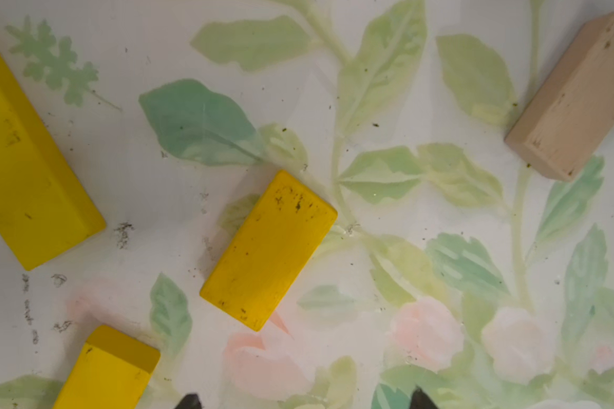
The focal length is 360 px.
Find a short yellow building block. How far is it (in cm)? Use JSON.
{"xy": [279, 236], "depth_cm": 14.5}
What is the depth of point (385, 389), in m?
0.178
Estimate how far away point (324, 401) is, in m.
0.177
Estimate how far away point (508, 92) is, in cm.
15.7
